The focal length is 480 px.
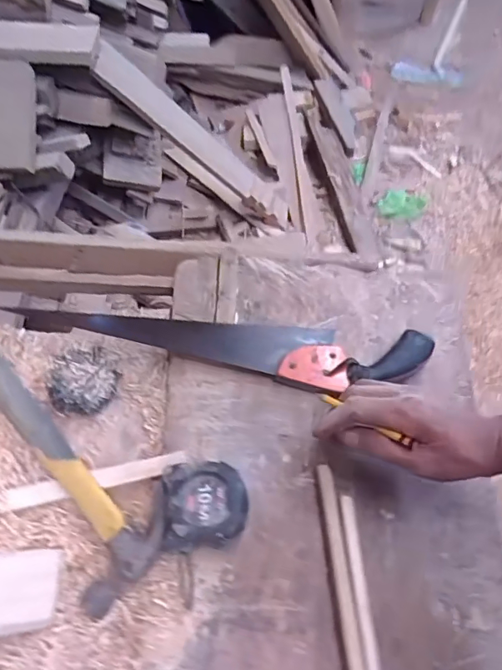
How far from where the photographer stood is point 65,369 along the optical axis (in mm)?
540

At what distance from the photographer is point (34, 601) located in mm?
415

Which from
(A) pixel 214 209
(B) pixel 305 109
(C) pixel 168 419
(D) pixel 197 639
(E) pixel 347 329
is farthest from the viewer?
(B) pixel 305 109

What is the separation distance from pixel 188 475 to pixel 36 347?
0.910 feet

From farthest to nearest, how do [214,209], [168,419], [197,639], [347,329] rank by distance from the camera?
[214,209]
[347,329]
[168,419]
[197,639]

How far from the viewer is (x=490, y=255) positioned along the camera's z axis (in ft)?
5.279

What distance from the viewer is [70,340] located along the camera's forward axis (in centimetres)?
60.4

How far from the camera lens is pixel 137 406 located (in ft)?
1.828

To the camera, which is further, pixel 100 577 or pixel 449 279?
pixel 449 279

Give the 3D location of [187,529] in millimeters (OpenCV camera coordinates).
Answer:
(-60, 183, 432)

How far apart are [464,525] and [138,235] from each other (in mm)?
1045

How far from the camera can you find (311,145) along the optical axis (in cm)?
163.8

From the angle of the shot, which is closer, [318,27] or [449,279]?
[449,279]

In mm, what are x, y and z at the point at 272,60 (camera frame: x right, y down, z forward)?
(75, -1004, 1859)

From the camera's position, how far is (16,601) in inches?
16.12

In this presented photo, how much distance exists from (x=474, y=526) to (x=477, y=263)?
1.239 meters

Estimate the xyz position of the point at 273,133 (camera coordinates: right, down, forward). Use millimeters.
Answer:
(73, -653, 1633)

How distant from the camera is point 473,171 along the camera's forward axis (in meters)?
1.878

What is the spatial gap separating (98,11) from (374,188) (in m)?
0.927

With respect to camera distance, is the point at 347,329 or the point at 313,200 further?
the point at 313,200

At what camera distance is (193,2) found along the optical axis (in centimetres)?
159.4

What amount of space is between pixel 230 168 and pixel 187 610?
1.113m

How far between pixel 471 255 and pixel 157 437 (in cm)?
135.5
